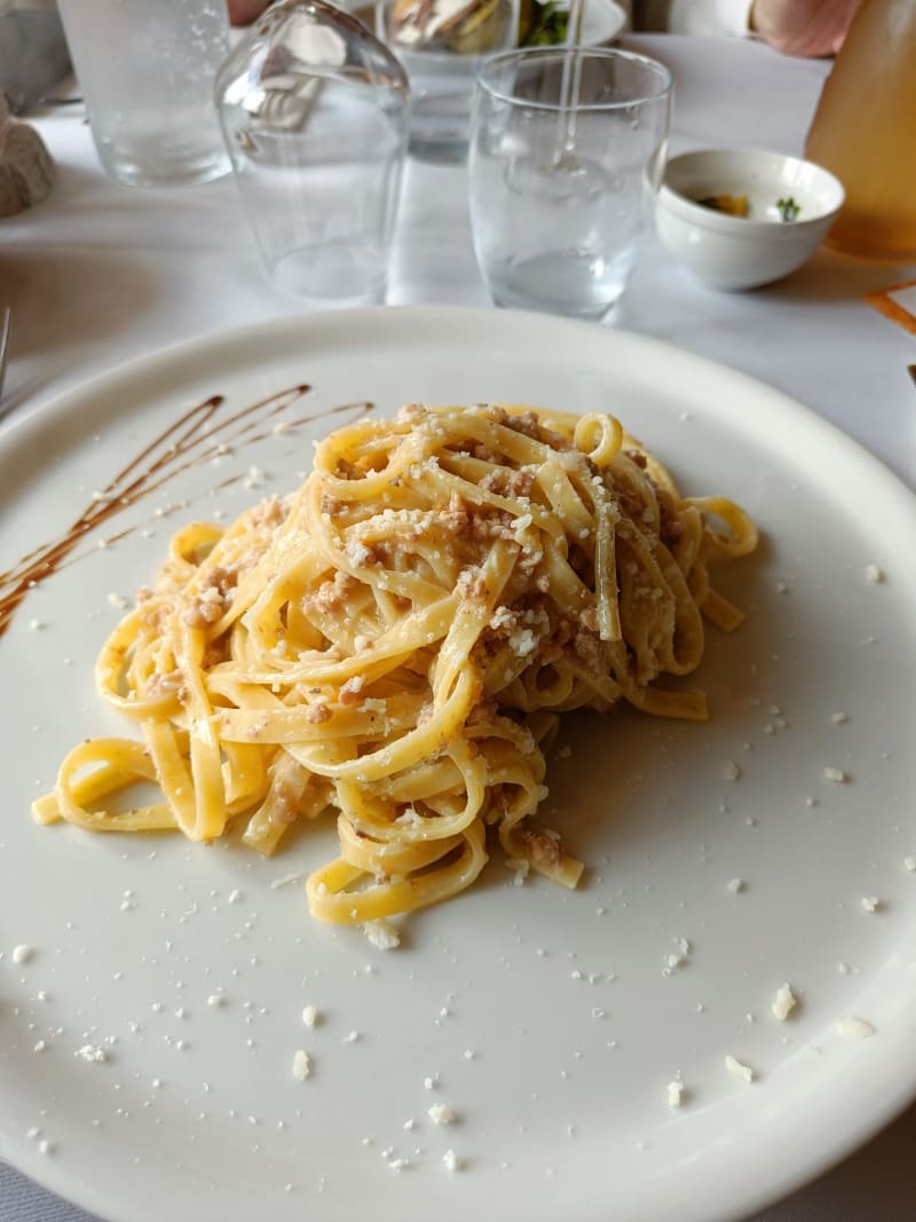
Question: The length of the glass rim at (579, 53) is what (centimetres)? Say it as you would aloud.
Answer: eight centimetres

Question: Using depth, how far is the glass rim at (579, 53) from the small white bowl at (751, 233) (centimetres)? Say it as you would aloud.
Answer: ten centimetres

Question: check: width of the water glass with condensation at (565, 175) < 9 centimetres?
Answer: yep

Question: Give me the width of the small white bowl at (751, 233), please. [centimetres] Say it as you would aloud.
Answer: seven centimetres

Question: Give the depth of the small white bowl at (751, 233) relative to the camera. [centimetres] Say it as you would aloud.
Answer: fifty-seven centimetres

